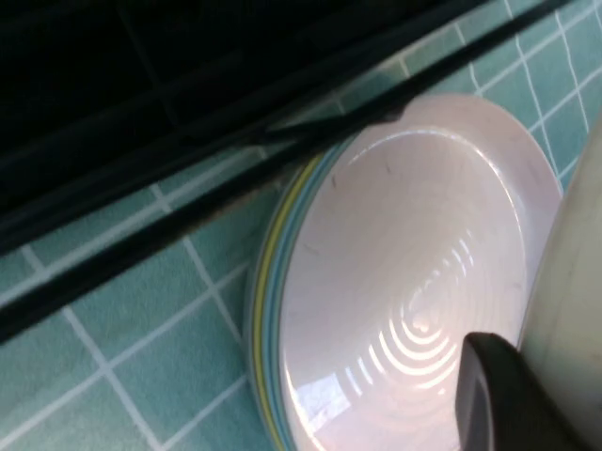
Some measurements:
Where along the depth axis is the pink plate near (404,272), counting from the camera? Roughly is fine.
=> 27 centimeters
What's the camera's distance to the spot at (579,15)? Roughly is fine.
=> 38 centimeters
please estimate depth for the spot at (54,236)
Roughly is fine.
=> 19 centimeters
